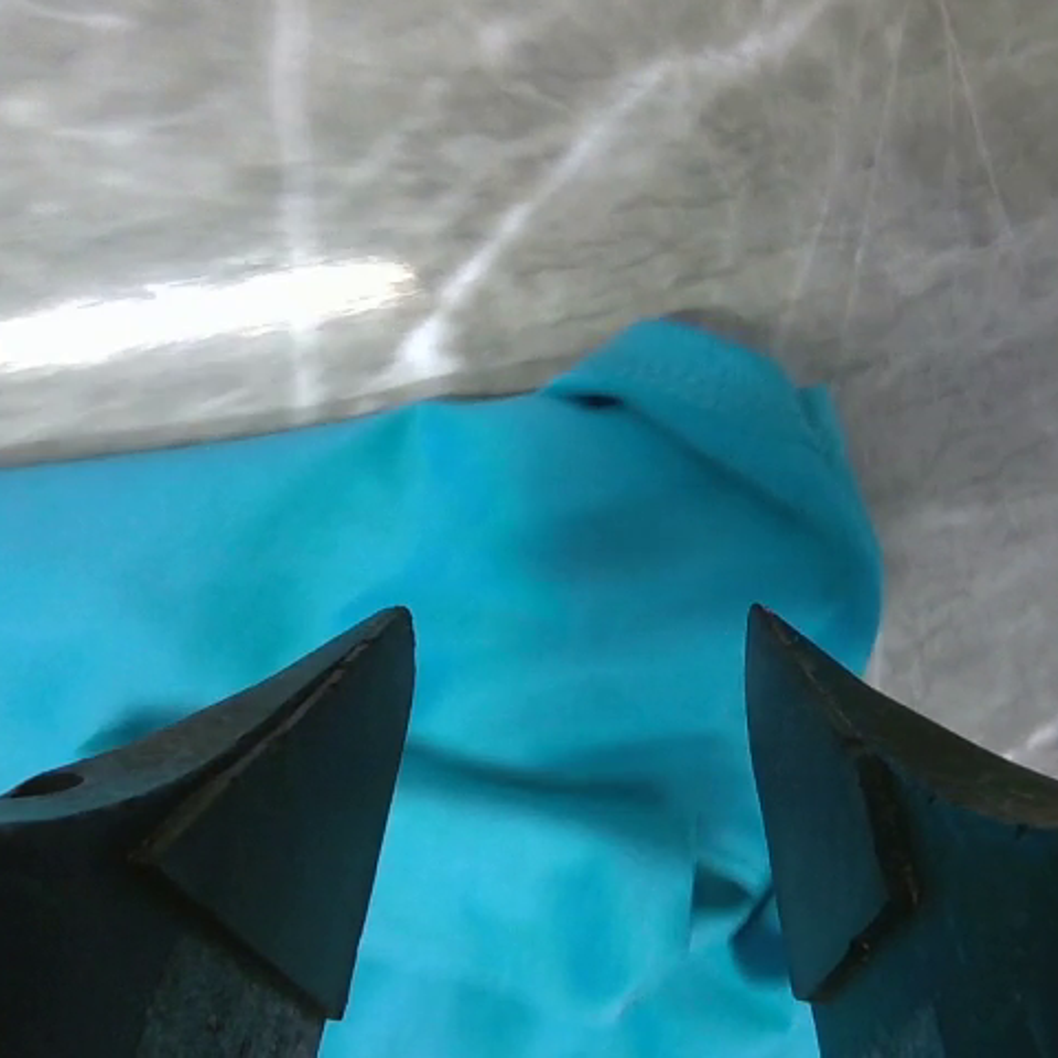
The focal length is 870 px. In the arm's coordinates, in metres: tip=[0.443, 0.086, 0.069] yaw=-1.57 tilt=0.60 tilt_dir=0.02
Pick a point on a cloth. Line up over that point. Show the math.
Cloth: at (580, 534)
Going straight down, the gripper lands at: (584, 563)
Error right in the image ≈ 0.000 m
Error up in the image ≈ 0.006 m
Image right, in the arm's axes = (cos(yaw), sin(yaw)) = (cos(-1.57), sin(-1.57)) = (0.001, -1.000)
Image up, in the arm's axes = (-sin(yaw), cos(yaw)) = (1.000, 0.001)
Move = error right × image right + error up × image up = 0.000 × (0.001, -1.000) + 0.006 × (1.000, 0.001) = (0.006, 0.000) m
New position = tip + move = (0.443, 0.086) + (0.006, 0.000) = (0.449, 0.086) m
Length of the move = √(0.006² + 0.000²) = 0.006 m
Already lined up (within 0.02 m)? 0.006 < 0.02, so yes
